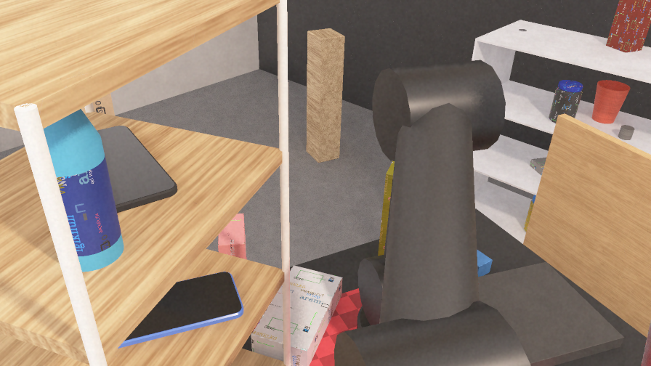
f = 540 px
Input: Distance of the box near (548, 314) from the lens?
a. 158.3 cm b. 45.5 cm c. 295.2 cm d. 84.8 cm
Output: d
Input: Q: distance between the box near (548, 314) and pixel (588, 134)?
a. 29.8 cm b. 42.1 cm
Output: b
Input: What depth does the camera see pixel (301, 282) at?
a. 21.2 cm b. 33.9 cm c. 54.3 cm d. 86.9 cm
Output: d
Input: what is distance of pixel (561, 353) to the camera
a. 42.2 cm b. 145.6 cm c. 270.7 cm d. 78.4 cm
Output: d
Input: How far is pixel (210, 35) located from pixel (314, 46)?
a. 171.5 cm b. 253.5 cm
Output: b
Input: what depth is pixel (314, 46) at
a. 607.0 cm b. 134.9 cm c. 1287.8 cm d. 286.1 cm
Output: d
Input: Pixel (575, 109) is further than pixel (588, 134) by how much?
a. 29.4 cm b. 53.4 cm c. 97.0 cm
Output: b
